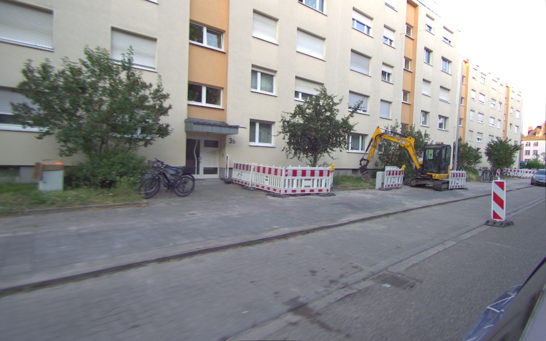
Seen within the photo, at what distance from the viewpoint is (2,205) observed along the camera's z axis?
6193mm

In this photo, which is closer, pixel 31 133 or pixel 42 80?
pixel 42 80

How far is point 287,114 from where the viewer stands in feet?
53.3

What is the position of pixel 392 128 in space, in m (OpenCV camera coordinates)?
(8.57, -2.57, 19.70)

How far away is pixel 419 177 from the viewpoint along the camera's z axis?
17363mm

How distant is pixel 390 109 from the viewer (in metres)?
22.7

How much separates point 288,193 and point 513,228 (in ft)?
21.7

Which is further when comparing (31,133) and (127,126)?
(31,133)

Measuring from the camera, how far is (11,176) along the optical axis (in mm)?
8816

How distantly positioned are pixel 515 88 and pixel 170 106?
205 feet

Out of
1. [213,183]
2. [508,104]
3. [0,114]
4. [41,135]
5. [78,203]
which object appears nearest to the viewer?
[78,203]

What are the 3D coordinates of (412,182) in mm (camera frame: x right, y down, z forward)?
(8488, 841, 16717)

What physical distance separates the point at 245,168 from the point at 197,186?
2.18 metres

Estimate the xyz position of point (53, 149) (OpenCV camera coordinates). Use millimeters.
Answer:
(-7695, -614, 10079)

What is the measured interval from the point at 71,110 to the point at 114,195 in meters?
3.19

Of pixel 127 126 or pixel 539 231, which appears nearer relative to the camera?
pixel 539 231

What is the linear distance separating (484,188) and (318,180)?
11283 millimetres

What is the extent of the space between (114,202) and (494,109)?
54071mm

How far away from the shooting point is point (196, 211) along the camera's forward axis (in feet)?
23.3

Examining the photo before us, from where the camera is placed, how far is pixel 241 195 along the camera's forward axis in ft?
33.1

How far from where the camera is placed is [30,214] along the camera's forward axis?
6.00 m

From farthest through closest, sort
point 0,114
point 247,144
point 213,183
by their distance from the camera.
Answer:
point 247,144, point 213,183, point 0,114

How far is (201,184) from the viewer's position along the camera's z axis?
502 inches
